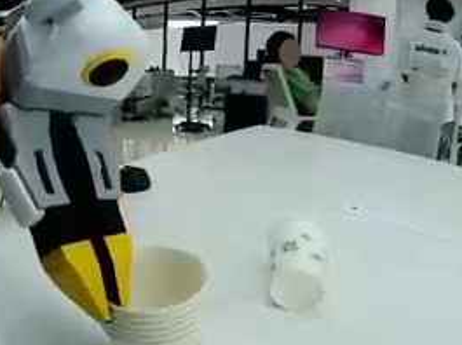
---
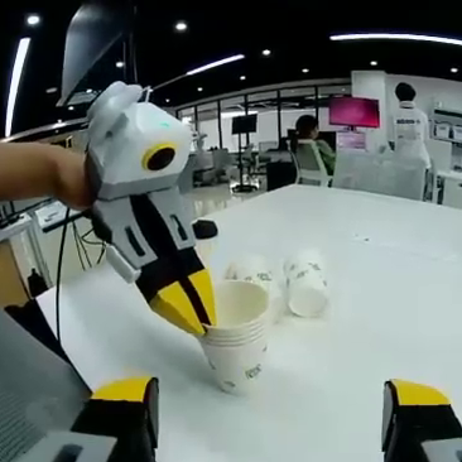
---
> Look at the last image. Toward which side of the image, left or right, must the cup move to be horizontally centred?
left
